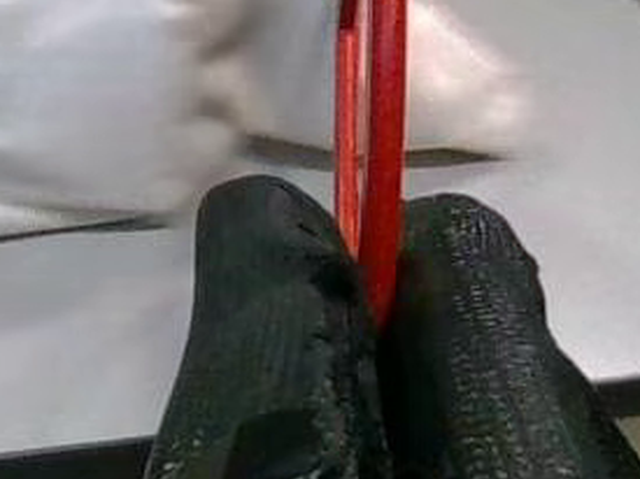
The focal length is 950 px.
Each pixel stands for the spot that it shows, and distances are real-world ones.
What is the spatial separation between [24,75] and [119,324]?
0.08 m

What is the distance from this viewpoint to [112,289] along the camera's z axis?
0.753ft

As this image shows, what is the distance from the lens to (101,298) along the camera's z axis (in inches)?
8.93

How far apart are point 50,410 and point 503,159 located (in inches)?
7.28

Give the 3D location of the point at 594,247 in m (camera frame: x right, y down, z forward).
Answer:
(0.082, 0.002, 0.286)

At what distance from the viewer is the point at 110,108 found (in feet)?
0.82

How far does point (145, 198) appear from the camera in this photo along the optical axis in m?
0.25

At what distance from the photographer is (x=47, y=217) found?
0.813 ft

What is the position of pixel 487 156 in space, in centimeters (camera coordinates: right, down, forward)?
(5.7, -2.9, 32.4)

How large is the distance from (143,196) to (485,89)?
0.390ft

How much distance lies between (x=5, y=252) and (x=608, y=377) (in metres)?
0.16

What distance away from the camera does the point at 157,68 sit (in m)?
0.25

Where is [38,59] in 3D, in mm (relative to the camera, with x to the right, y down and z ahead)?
(-78, -49, 250)

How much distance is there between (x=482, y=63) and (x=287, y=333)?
0.827 ft

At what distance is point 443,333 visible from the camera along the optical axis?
7.1cm

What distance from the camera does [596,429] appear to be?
6.5 centimetres

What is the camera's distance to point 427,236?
83mm
